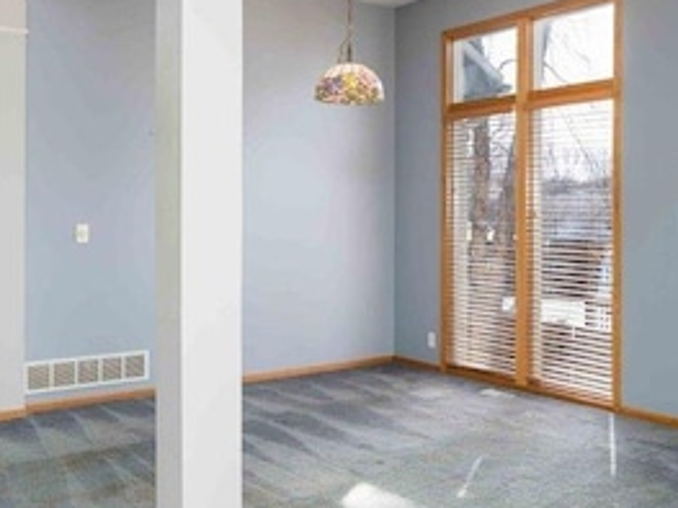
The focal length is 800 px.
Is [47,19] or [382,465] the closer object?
[382,465]

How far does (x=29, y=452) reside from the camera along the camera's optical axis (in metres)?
4.62

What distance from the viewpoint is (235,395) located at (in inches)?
113

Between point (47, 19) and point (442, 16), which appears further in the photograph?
point (442, 16)

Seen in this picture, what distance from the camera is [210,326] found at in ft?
9.14

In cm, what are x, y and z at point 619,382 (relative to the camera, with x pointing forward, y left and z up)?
(533, -190, -86)

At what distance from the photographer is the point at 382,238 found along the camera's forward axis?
7138 millimetres

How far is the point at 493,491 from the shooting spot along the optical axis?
12.9 feet

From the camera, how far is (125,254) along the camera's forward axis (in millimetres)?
5897

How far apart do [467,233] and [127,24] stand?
3.08m

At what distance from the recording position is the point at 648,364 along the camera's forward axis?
16.9ft

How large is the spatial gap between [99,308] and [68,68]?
5.57 ft

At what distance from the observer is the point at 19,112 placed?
17.4 feet

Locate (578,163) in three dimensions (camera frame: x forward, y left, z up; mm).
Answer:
(5611, -1727, 652)

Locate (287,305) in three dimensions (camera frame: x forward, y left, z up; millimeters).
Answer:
(6630, 411, -413)

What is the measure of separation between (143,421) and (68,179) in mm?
1759

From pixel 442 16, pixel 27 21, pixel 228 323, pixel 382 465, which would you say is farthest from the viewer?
pixel 442 16

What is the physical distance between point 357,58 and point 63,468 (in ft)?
13.7

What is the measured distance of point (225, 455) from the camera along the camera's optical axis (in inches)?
112

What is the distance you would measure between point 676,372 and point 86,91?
4.40 metres

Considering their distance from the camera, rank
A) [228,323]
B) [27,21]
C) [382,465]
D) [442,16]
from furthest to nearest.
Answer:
[442,16] > [27,21] > [382,465] > [228,323]

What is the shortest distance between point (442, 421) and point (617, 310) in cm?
140

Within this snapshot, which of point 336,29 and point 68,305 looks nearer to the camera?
point 68,305
